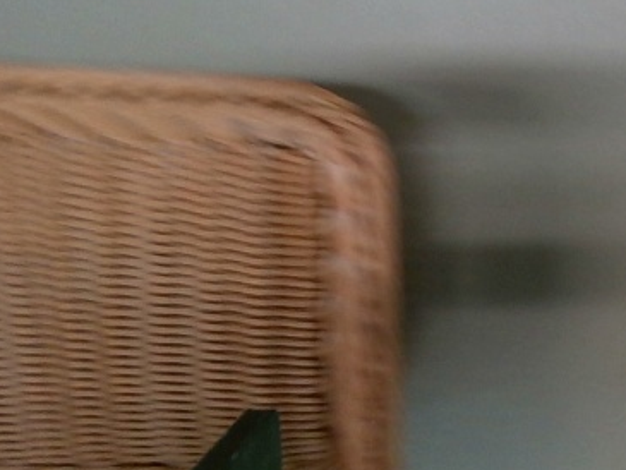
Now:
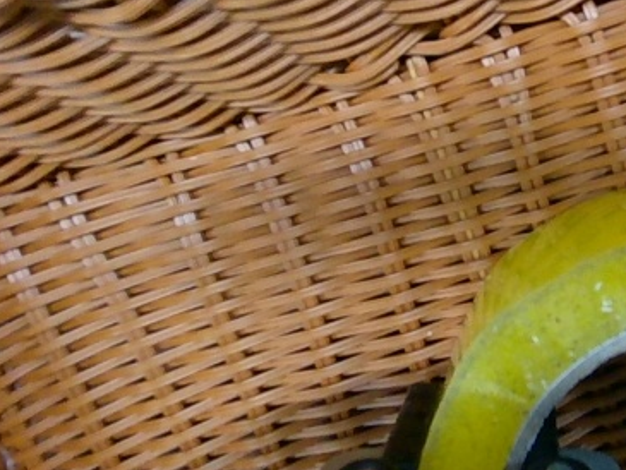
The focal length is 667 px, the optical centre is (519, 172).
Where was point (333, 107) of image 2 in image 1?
out of view
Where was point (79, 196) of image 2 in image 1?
out of view
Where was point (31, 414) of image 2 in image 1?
out of view
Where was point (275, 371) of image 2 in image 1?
out of view
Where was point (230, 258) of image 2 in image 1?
out of view
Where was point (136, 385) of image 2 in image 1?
out of view
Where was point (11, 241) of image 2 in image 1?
out of view
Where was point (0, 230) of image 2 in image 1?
out of view
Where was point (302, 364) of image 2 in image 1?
out of view
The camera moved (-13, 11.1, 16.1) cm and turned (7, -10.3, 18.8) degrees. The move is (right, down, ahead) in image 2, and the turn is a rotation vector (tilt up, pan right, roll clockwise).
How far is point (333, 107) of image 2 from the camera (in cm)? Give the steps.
Same point in image 1: out of view, so can't triangulate
Estimated depth: about 15.6 cm
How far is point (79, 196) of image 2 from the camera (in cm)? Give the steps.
Same point in image 1: out of view, so can't triangulate
Estimated depth: about 16.1 cm
